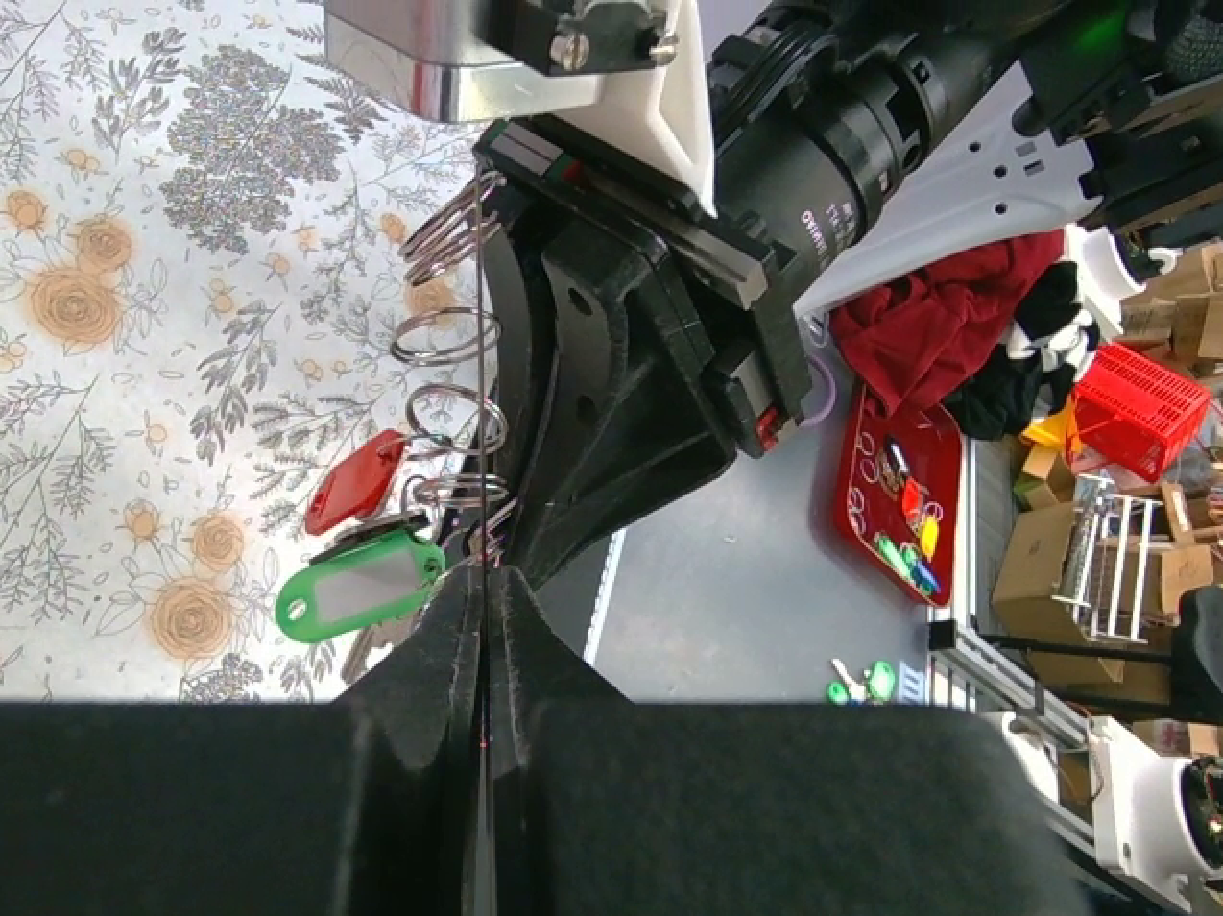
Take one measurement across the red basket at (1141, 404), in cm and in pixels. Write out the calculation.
Actual size ≈ 35.1 cm
Edges: (1108, 458), (1161, 367)
Size in pixels = sqrt((1161 - 1108)^2 + (458 - 367)^2) = 105 px
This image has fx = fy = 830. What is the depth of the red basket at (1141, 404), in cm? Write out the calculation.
Distance from the camera = focal length * actual size / size in pixels = 830 * 35.1 / 105 = 277.5 cm
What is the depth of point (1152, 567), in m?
2.510
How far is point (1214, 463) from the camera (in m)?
2.972
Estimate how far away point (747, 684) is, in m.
0.624
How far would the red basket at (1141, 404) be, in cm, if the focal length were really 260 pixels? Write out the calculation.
Distance from the camera = focal length * actual size / size in pixels = 260 * 35.1 / 105 = 86.9 cm
